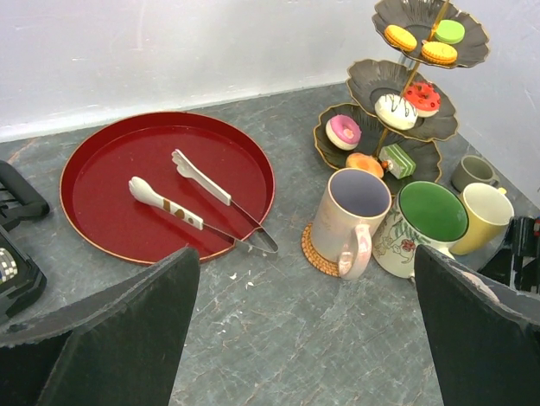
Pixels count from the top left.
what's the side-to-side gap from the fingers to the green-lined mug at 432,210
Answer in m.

0.173m right, approximately.

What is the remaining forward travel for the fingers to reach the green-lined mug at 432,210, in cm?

Approx. 24.6cm.

